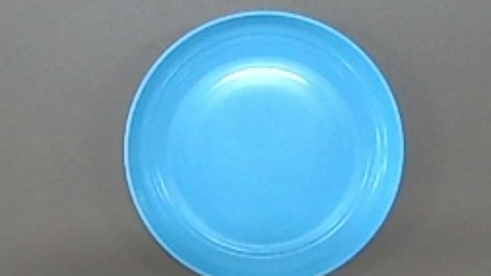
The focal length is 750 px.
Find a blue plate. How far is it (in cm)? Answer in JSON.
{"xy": [262, 125], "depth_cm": 54.9}
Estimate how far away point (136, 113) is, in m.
0.532
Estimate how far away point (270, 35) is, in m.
0.532
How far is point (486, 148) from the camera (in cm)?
55.4
